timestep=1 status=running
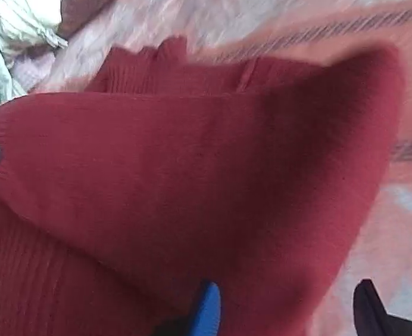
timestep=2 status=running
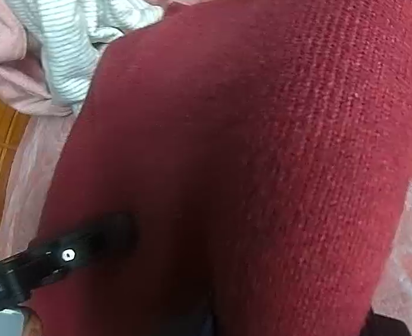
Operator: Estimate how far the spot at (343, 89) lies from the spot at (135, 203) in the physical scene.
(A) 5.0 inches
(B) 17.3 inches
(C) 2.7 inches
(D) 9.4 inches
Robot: A
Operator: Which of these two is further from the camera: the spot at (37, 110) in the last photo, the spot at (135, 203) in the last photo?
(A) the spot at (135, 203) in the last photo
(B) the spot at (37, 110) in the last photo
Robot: B
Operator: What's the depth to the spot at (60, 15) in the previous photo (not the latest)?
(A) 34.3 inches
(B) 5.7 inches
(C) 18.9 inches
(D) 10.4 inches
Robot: C
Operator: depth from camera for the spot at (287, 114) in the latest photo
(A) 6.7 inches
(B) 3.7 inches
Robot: B
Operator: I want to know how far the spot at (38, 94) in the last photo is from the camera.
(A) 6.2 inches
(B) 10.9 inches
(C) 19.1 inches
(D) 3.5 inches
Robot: C
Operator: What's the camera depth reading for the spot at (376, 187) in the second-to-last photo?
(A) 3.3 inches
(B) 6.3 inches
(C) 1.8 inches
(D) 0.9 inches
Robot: B
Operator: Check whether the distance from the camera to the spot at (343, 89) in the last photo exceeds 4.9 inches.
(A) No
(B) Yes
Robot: A
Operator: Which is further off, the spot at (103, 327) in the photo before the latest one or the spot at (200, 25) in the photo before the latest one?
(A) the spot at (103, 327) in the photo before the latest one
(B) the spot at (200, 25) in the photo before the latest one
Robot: B
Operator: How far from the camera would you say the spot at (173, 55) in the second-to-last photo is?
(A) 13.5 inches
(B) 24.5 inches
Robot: A
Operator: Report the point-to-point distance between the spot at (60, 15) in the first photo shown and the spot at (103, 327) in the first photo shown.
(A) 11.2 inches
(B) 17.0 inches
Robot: B
